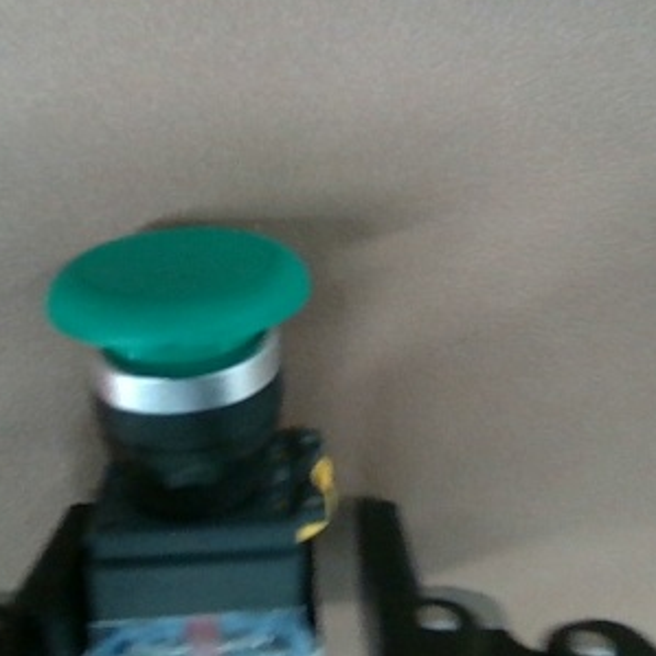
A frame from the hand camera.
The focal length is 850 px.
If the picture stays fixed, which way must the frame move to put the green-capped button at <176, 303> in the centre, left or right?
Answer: Left
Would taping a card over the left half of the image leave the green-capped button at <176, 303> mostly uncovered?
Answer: No
